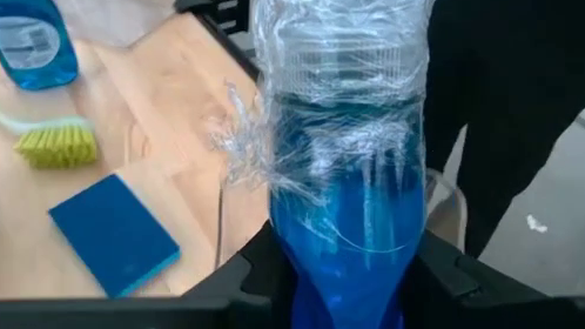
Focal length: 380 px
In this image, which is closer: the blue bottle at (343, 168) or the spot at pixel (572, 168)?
The closer one is the blue bottle at (343, 168).

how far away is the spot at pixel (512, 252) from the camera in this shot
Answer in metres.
I'd say 1.362 m.

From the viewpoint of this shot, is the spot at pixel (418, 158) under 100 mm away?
yes

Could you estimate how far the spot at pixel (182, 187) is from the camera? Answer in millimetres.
It's roughly 375 mm from the lens.

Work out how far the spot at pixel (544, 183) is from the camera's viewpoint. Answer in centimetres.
Roughly 160.3 cm from the viewpoint.

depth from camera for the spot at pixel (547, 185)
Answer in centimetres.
Roughly 160.0 cm.

